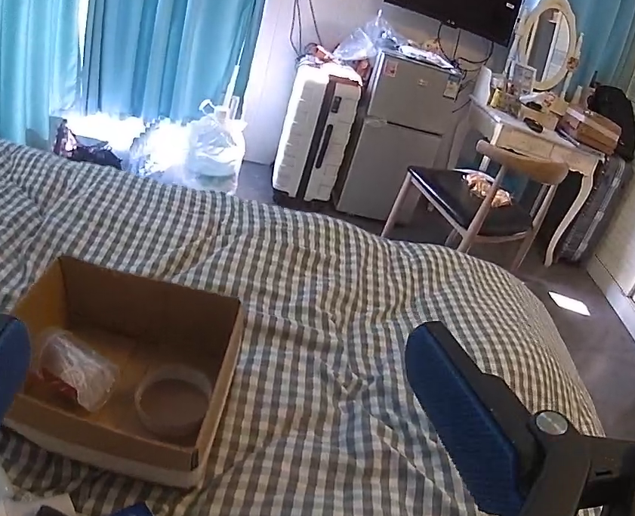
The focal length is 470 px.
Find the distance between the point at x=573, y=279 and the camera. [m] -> 2.464 meters
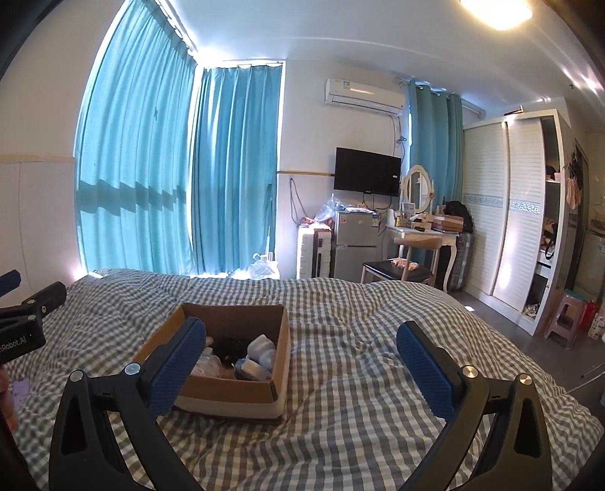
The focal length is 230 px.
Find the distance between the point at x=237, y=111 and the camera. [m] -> 2.083 meters
